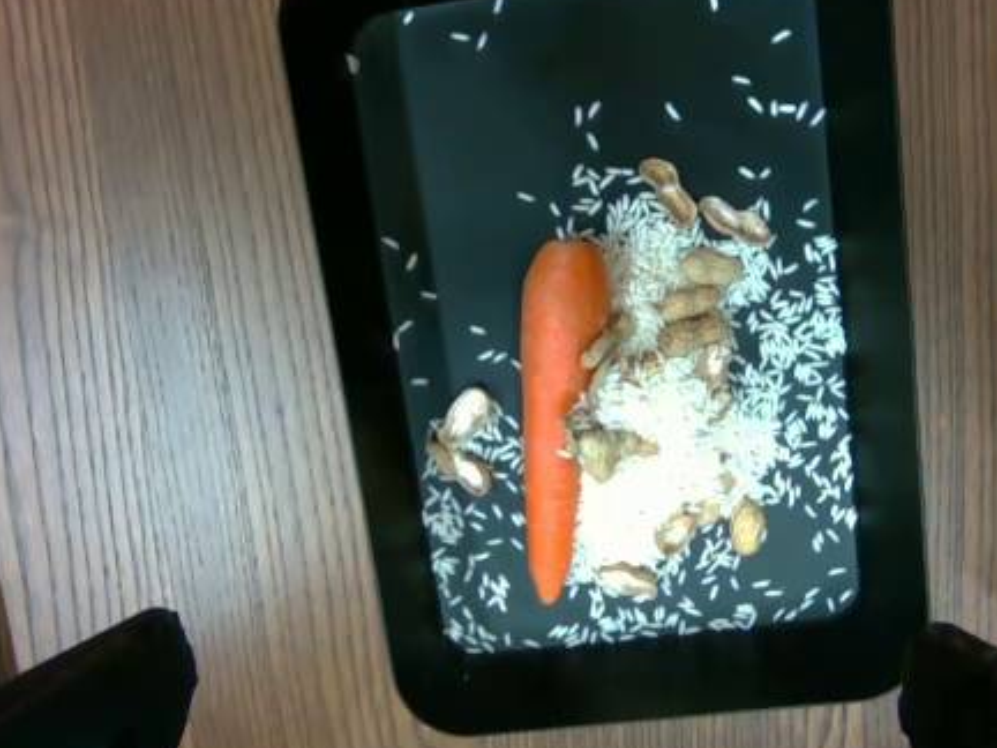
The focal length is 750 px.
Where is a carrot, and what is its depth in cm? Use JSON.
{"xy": [564, 294], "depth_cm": 25.4}
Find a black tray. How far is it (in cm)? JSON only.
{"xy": [820, 661], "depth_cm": 29.5}
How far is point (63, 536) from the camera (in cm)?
30.9
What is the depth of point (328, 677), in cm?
31.3
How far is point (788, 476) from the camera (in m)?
0.287
